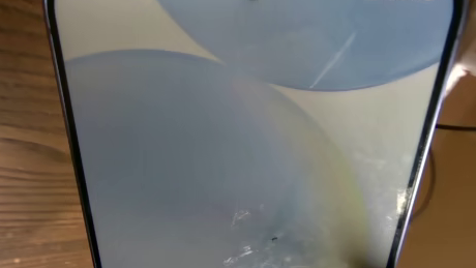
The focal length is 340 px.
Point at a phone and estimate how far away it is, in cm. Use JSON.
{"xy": [249, 91], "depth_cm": 6.7}
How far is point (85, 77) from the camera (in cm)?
6.7
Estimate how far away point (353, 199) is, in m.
0.075
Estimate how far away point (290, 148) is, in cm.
7.1
